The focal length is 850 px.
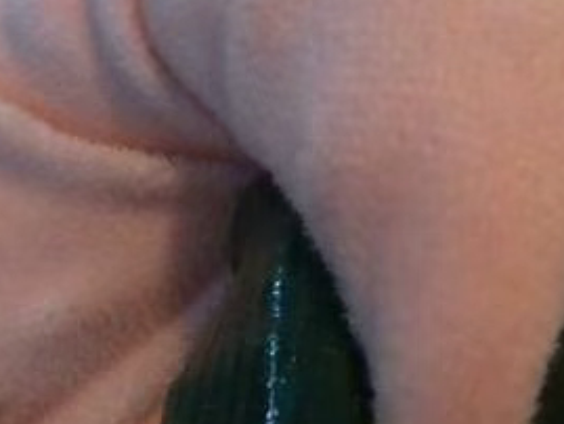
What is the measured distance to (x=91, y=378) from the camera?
3.94 inches

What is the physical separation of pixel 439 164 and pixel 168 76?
0.041 meters

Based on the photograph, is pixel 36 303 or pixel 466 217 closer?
pixel 466 217

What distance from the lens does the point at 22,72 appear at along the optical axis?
0.102 m

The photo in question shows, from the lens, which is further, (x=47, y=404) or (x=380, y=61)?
(x=47, y=404)

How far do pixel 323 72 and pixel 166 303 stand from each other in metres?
0.044

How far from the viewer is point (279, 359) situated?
6.2 centimetres

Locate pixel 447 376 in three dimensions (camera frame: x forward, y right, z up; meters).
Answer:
(0.059, 0.011, -0.011)

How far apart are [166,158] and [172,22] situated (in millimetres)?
17

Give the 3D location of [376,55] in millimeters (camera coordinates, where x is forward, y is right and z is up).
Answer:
(63, 7, 12)

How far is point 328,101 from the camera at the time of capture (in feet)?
0.214

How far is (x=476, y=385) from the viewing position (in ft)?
0.191

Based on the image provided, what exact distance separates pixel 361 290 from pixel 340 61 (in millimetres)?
17

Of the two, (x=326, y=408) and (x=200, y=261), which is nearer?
(x=326, y=408)

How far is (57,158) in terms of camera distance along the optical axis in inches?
3.93

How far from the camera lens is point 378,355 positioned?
0.062m

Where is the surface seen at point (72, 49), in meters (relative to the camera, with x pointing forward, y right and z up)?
(0.098, -0.024, 0.019)

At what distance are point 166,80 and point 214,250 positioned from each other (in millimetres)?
21

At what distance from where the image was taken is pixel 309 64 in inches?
2.65

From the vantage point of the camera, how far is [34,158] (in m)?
0.100

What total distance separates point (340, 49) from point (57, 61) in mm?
45
